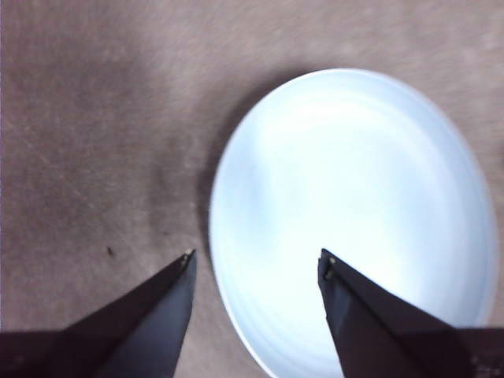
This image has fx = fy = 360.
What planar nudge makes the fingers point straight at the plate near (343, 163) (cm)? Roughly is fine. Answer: Move 6 centimetres to the right and 0 centimetres up.
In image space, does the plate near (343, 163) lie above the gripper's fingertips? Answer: Yes.
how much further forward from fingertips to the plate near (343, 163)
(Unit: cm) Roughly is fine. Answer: Around 12 centimetres forward.
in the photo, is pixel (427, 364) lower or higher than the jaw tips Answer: In the photo, pixel (427, 364) appears lower than the jaw tips.
